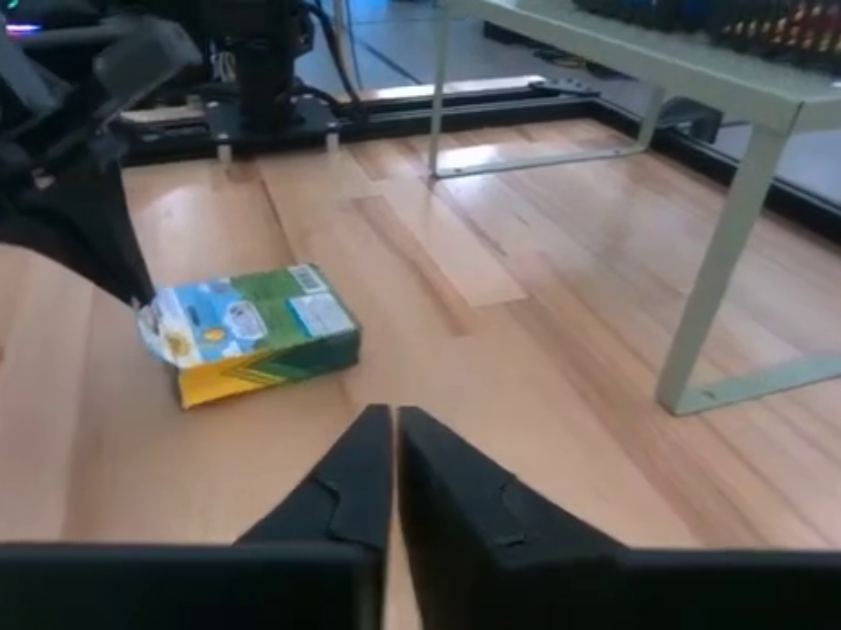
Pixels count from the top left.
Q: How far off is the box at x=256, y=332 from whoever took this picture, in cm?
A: 30.3
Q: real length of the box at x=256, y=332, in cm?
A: 10.3
